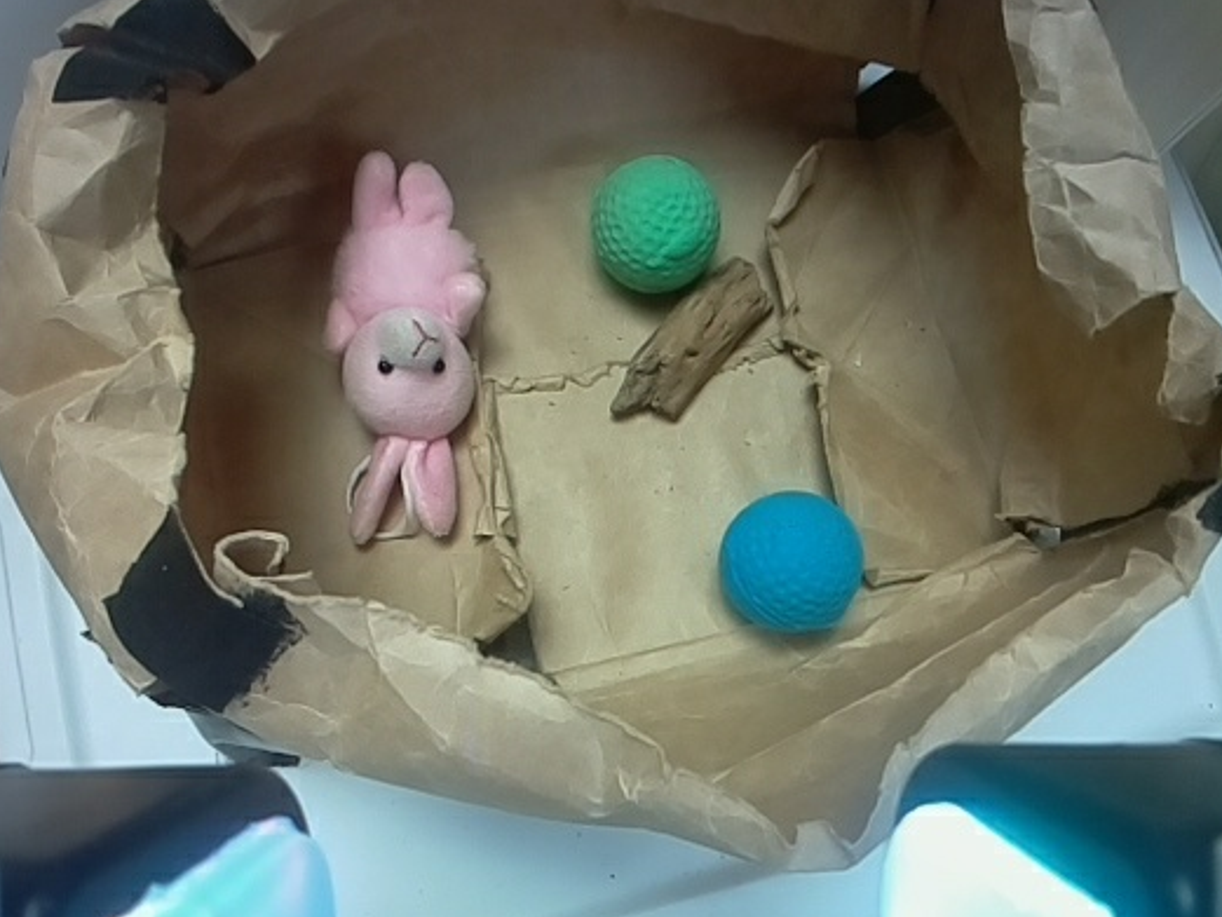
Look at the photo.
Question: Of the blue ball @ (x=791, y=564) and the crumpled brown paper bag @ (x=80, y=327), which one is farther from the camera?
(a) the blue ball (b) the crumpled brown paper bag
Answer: (a)

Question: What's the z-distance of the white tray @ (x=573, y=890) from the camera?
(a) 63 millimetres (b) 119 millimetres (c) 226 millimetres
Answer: (c)

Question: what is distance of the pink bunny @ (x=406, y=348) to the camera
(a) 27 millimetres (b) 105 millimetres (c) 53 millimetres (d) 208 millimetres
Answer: (d)

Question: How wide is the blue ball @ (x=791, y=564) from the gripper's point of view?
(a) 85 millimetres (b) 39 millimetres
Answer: (b)

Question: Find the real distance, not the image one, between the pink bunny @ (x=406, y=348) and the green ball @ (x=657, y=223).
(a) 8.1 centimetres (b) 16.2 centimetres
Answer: (a)

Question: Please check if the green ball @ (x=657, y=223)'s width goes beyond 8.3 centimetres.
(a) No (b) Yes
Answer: (a)

